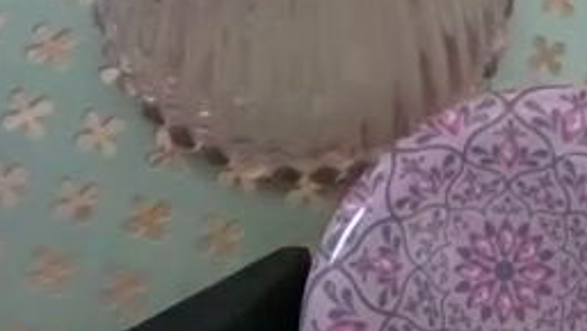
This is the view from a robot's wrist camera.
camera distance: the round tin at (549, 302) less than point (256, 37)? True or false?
true
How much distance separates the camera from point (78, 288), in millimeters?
roughly 126 mm
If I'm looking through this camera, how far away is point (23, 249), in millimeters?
roughly 127 mm
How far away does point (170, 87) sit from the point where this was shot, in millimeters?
roughly 116 mm
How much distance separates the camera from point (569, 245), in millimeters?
roughly 78 mm
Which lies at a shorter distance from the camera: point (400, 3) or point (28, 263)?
point (400, 3)
